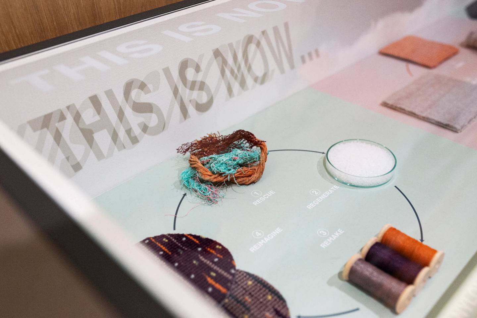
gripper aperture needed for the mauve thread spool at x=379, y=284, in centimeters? About 3 cm
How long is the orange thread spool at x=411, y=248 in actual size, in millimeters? About 76 mm
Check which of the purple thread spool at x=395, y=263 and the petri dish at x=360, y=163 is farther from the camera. The petri dish
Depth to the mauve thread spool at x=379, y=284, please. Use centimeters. About 70 cm
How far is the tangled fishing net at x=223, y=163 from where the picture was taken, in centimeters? About 84 cm
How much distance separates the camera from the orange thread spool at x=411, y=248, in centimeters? About 73 cm
